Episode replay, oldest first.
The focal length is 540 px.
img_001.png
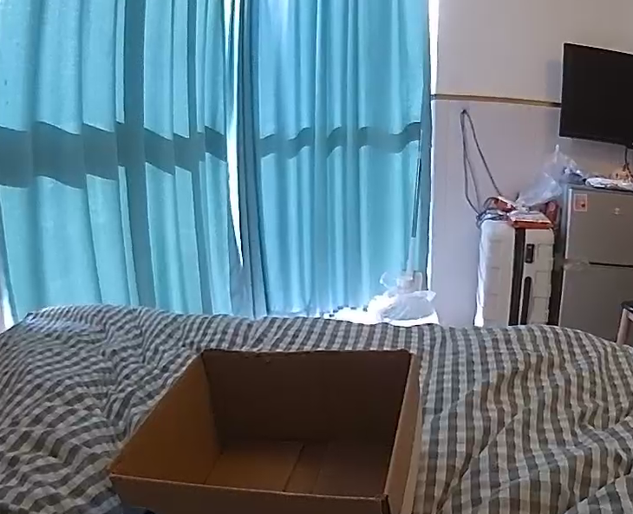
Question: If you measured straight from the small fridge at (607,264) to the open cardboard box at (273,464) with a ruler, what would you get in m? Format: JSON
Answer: {"result_m": 1.83}

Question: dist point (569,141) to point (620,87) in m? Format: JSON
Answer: {"result_m": 0.36}

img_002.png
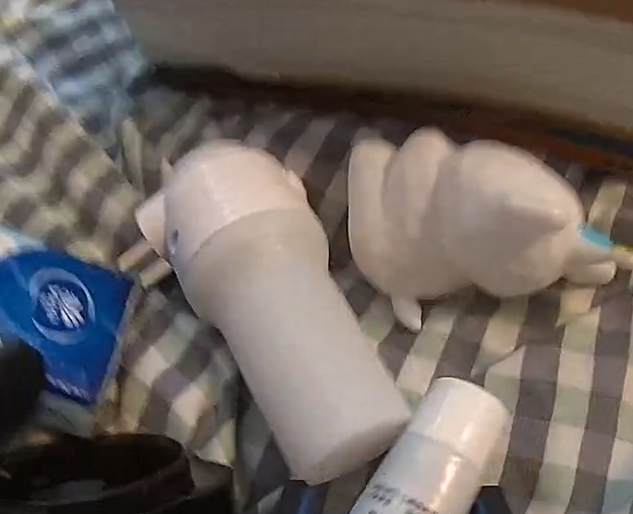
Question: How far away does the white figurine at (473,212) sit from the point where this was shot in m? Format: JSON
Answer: {"result_m": 0.13}

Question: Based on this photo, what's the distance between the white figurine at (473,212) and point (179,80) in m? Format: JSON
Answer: {"result_m": 0.15}

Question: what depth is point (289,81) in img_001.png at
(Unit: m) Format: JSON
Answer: {"result_m": 2.49}

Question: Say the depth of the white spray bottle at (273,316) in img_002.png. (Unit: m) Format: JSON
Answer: {"result_m": 0.13}

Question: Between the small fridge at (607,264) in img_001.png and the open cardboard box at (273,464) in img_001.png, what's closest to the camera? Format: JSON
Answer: {"result": "open cardboard box"}

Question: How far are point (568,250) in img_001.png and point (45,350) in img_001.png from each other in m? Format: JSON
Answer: {"result_m": 1.83}

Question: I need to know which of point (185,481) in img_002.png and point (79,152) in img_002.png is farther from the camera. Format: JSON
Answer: {"result": "point (79,152) in img_002.png"}

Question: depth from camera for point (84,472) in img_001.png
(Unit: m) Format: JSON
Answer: {"result_m": 0.44}

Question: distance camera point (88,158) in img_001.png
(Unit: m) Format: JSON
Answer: {"result_m": 1.44}

